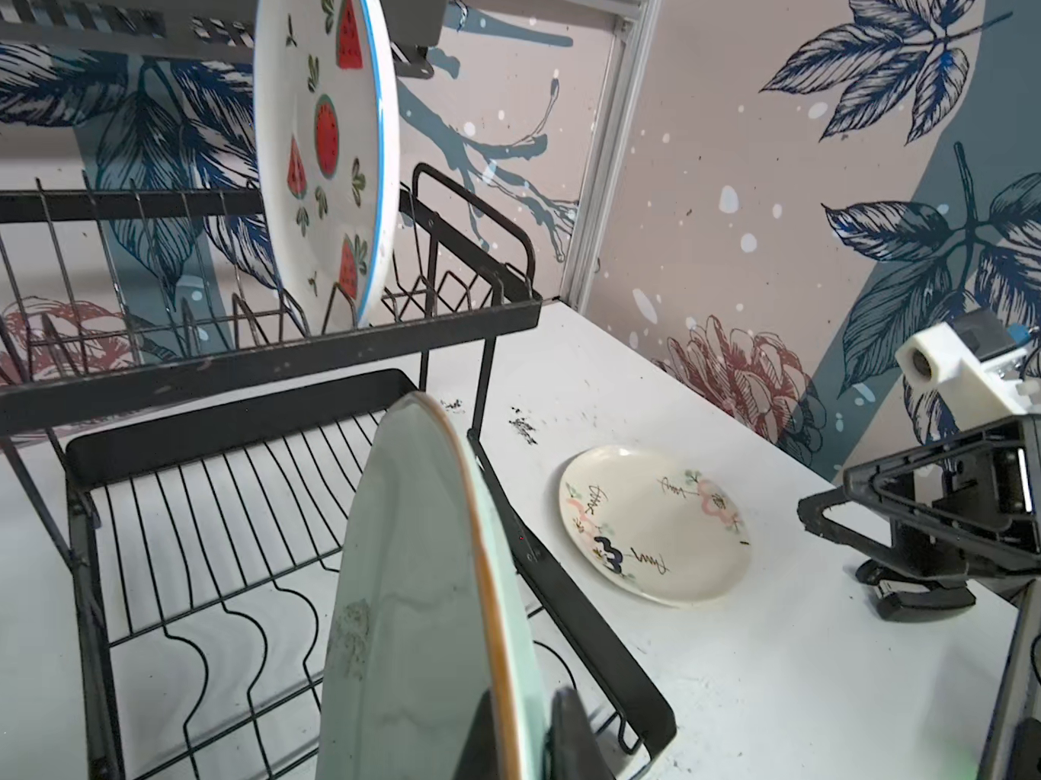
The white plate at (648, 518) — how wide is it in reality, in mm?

197 mm

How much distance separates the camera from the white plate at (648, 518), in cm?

53.7 cm

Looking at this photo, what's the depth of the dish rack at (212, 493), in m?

0.449 m

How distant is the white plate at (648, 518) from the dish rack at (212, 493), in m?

0.413 m

